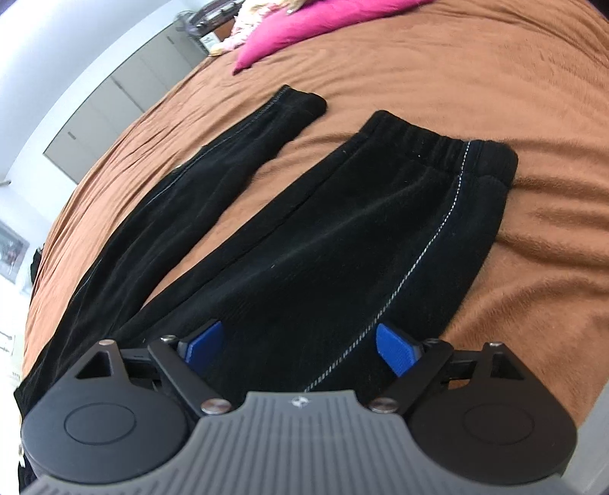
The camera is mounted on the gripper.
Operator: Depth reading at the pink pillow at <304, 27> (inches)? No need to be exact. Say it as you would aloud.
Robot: nineteen inches
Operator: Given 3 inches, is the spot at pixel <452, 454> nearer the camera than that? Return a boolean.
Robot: true
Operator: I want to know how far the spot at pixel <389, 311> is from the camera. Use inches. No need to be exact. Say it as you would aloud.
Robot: five inches
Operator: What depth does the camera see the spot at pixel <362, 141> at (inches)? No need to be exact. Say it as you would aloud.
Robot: eight inches
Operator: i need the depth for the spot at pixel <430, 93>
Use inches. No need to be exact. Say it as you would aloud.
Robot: eight inches
